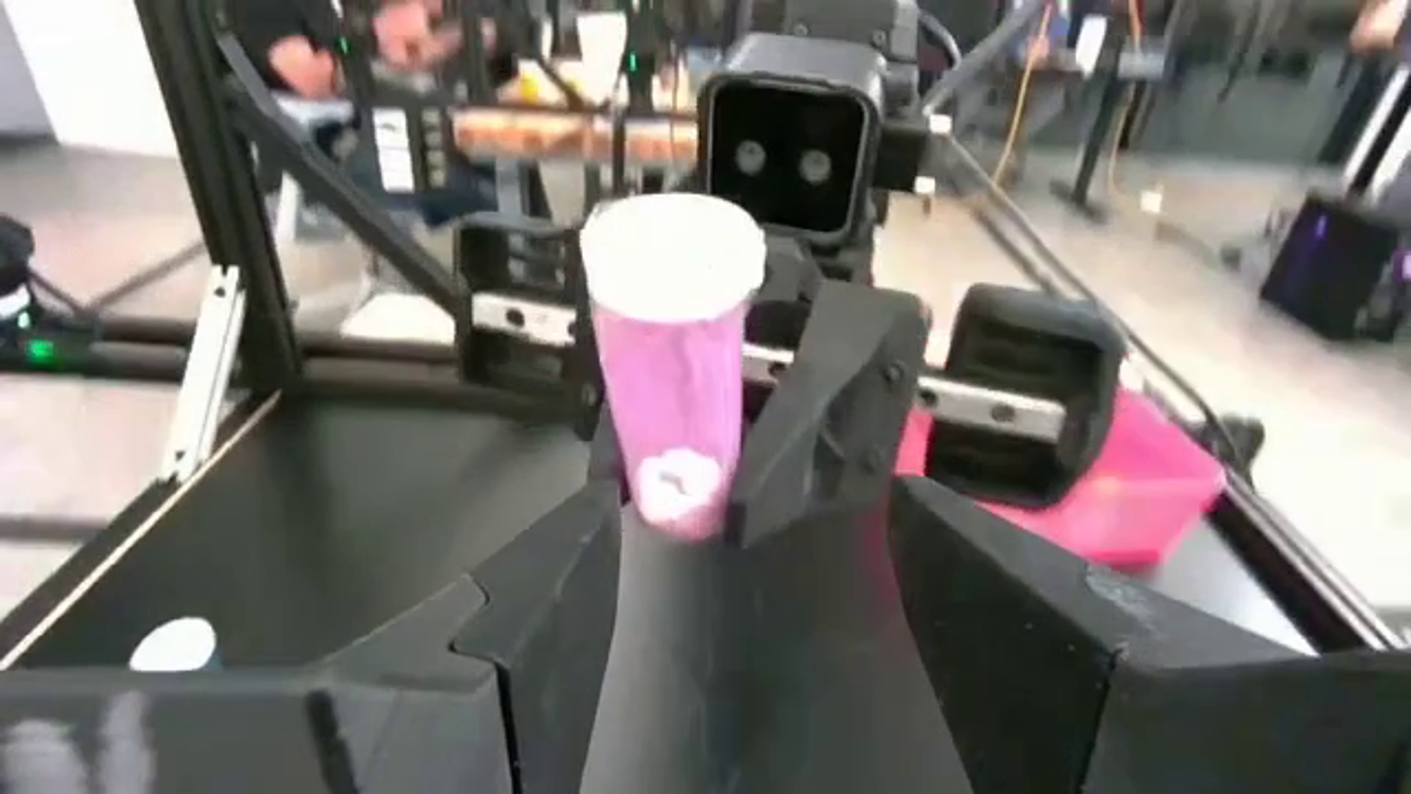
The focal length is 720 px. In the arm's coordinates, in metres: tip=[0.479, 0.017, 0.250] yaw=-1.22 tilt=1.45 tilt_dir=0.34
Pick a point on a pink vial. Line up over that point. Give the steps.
Pink vial: pixel (669, 420)
Spot straight below the gripper: below the image
Offset right in the image ≈ -0.016 m
Offset up in the image ≈ 0.012 m
Image right, in the arm's axes = (cos(yaw), sin(yaw)) = (cos(-1.22), sin(-1.22)) = (0.344, -0.939)
Image up, in the arm's axes = (-sin(yaw), cos(yaw)) = (0.939, 0.344)
Move = offset right * image right + offset up * image up = -0.016 * (0.344, -0.939) + 0.012 * (0.939, 0.344) = (0.006, 0.019) m
Target = tip + move = (0.479, 0.017) + (0.006, 0.019) = (0.485, 0.036) m
Distance to move = sqrt(0.006^2 + 0.019^2) = 0.01992 m
Lined up to begin with (within 0.02 m)? 0.01992 < 0.02, so yes
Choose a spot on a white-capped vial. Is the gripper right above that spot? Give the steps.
White-capped vial: pixel (173, 647)
Spot straight below the gripper: below the image
Offset right in the image ≈ -0.217 m
Offset up in the image ≈ 0.124 m
Image right, in the arm's axes = (cos(yaw), sin(yaw)) = (cos(-1.22), sin(-1.22)) = (0.344, -0.939)
Image up, in the arm's axes = (-sin(yaw), cos(yaw)) = (0.939, 0.344)
Move = offset right * image right + offset up * image up = -0.217 * (0.344, -0.939) + 0.124 * (0.939, 0.344) = (0.042, 0.246) m
Target = tip + move = (0.479, 0.017) + (0.042, 0.246) = (0.521, 0.263) m
Distance to move = sqrt(0.042^2 + 0.246^2) = 0.250 m
Lined up (within 0.02 m)? 0.250 >= 0.02, so no
